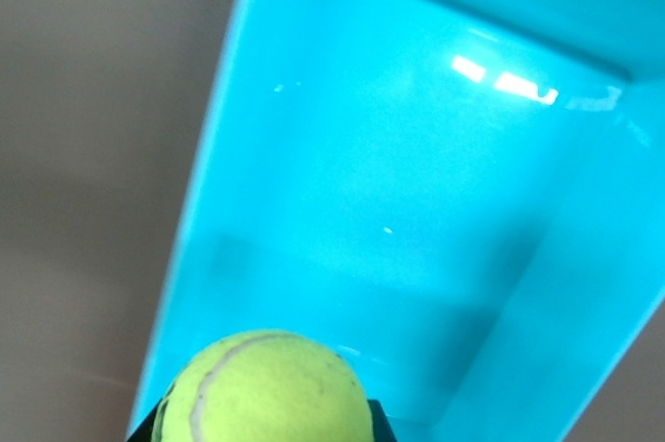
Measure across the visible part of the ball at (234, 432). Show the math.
Actual size ≈ 6.1 cm
Opposite edges: (153, 432), (372, 432)
Size in pixels = 372 - 153 = 219 px
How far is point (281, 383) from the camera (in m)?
0.126
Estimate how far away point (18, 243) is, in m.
0.324
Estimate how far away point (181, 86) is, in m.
0.286
